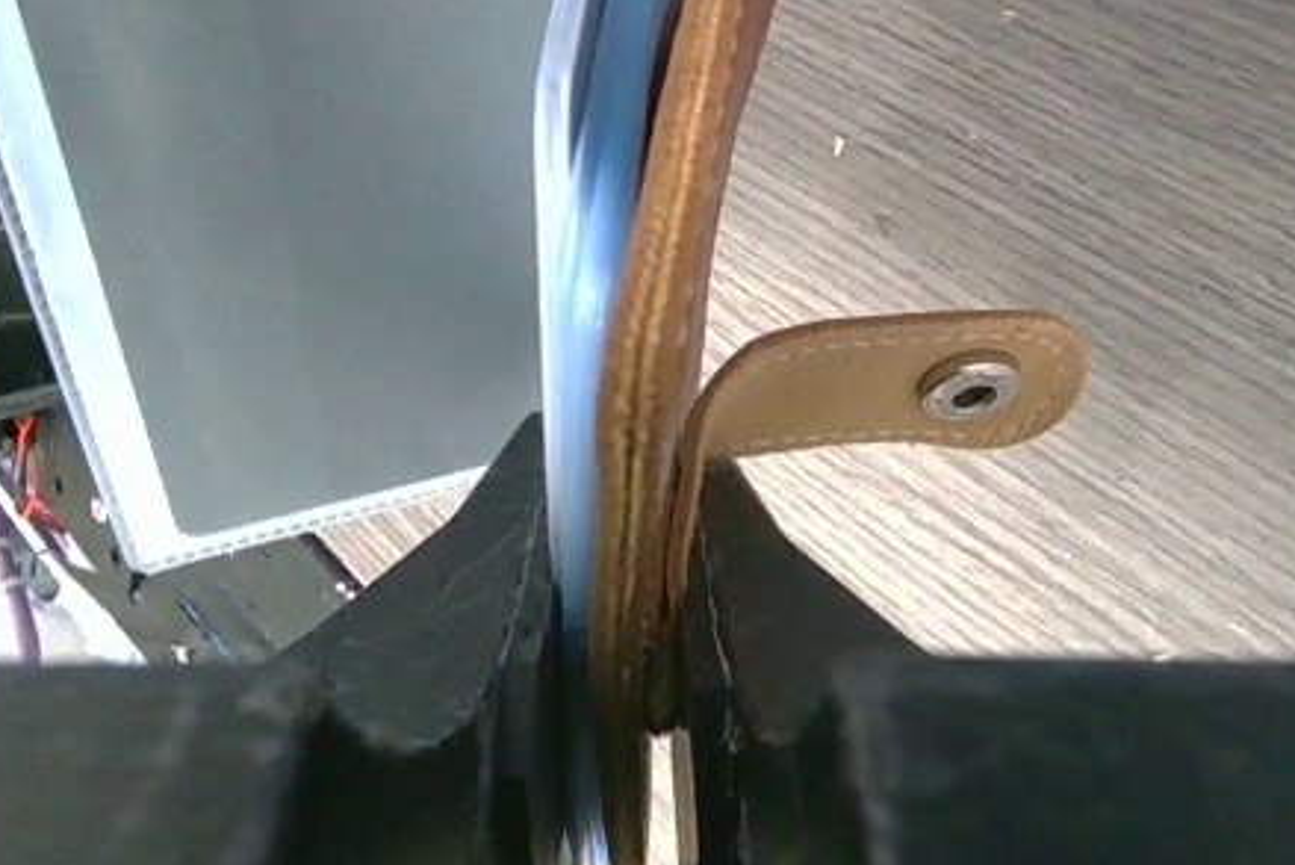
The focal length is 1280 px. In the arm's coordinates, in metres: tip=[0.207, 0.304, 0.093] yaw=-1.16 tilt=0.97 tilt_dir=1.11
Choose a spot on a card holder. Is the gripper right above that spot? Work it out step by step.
Card holder: at (969, 376)
Spot straight below the gripper: (959, 344)
Error right in the image ≈ 0.036 m
Error up in the image ≈ 0.014 m, ignoring height (the point only appears below the landing spot because of the viewpoint)
Image right, in the arm's axes = (cos(yaw), sin(yaw)) = (cos(-1.16), sin(-1.16)) = (0.399, -0.917)
Image up, in the arm's axes = (-sin(yaw), cos(yaw)) = (0.917, 0.399)
Move = error right × image right + error up × image up = 0.036 × (0.399, -0.917) + 0.014 × (0.917, 0.399) = (0.027, -0.027) m
New position = tip + move = (0.207, 0.304) + (0.027, -0.027) = (0.234, 0.277) m
Distance to move = √(0.027² + (-0.027)²) = 0.038 m
Lined up (within 0.02 m)? 0.038 ≥ 0.02, so no
